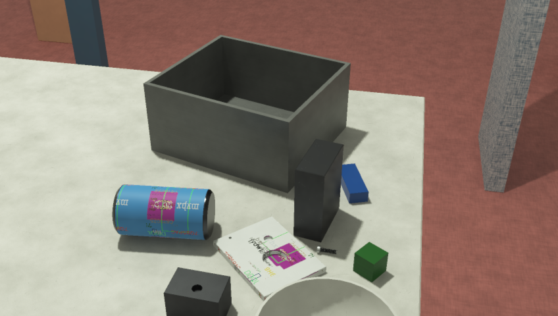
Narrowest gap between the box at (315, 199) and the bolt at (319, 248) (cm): 1.3
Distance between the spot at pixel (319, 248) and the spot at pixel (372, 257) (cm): 7.5
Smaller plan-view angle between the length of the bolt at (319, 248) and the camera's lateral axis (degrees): 14
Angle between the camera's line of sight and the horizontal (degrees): 33
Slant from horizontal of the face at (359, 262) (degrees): 90
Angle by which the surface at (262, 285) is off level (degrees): 0
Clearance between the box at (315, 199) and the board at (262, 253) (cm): 0.6
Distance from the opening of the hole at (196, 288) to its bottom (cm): 0.7
